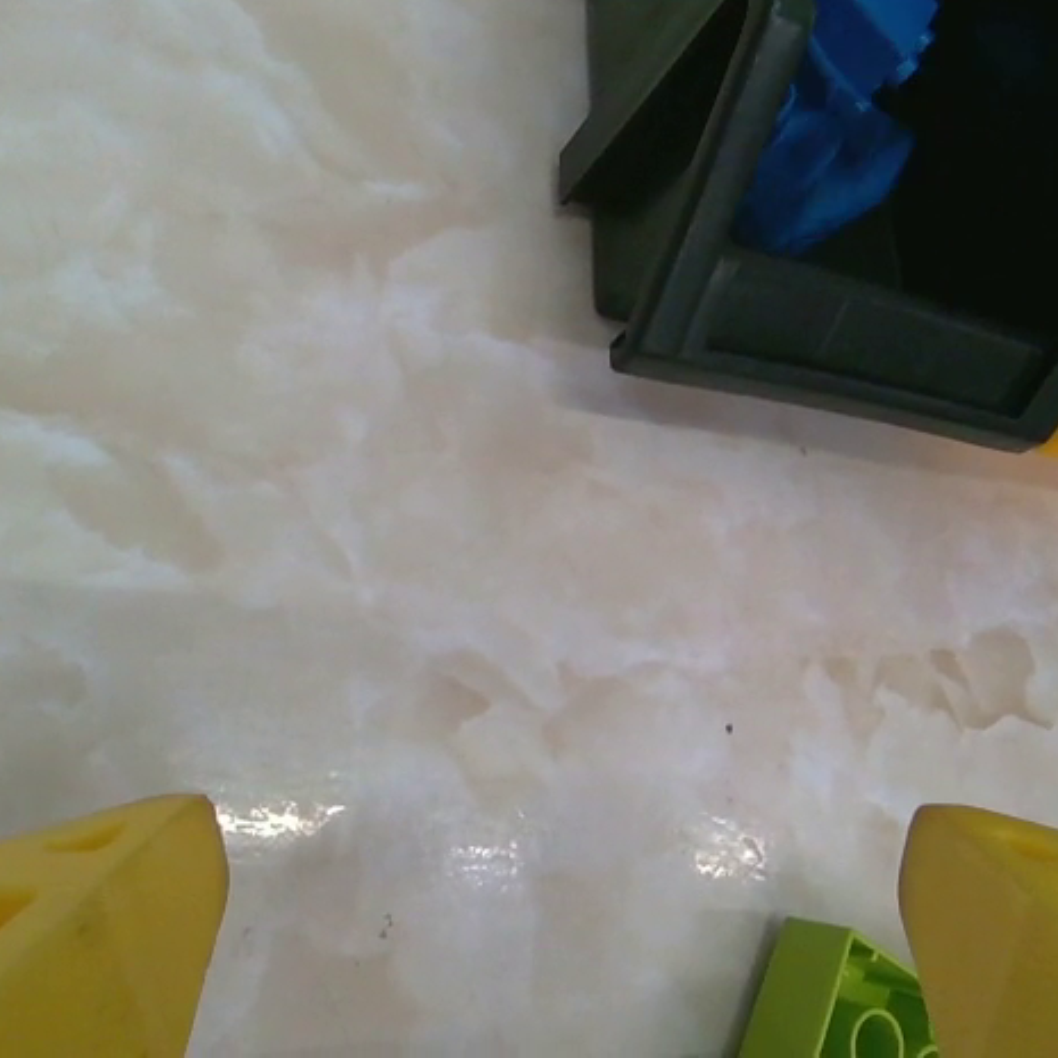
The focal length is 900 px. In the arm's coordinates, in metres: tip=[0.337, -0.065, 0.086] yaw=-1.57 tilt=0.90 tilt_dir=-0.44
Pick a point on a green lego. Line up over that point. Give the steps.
Green lego: at (836, 999)
Where the gripper would land: (362, 839)
Gap right in the image ≈ 0.089 m
Gap up in the image ≈ -0.030 m
Image right, in the arm's axes = (cos(yaw), sin(yaw)) = (cos(-1.57), sin(-1.57)) = (0.001, -1.000)
Image up, in the arm's axes = (-sin(yaw), cos(yaw)) = (1.000, 0.001)
Move = gap right · image right + gap up · image up = 0.089 · (0.001, -1.000) + (-0.030) · (1.000, 0.001) = (-0.030, -0.089) m
Goal = tip + move = (0.337, -0.065) + (-0.030, -0.089) = (0.307, -0.154) m
Distance to move = √((-0.030)² + (-0.089)²) = 0.094 m
Lined up already (within 0.02 m)? 0.094 ≥ 0.02, so no
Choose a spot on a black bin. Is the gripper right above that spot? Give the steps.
Black bin: at (1029, 221)
Where the gripper would land: (362, 839)
Gap right in the image ≈ 0.140 m
Gap up in the image ≈ 0.144 m
Image right, in the arm's axes = (cos(yaw), sin(yaw)) = (cos(-1.57), sin(-1.57)) = (0.001, -1.000)
Image up, in the arm's axes = (-sin(yaw), cos(yaw)) = (1.000, 0.001)
Move = gap right · image right + gap up · image up = 0.140 · (0.001, -1.000) + 0.144 · (1.000, 0.001) = (0.144, -0.140) m
Goal = tip + move = (0.337, -0.065) + (0.144, -0.140) = (0.481, -0.205) m
Distance to move = √(0.144² + (-0.140)²) = 0.201 m
Lined up (within 0.02 m)? 0.201 ≥ 0.02, so no
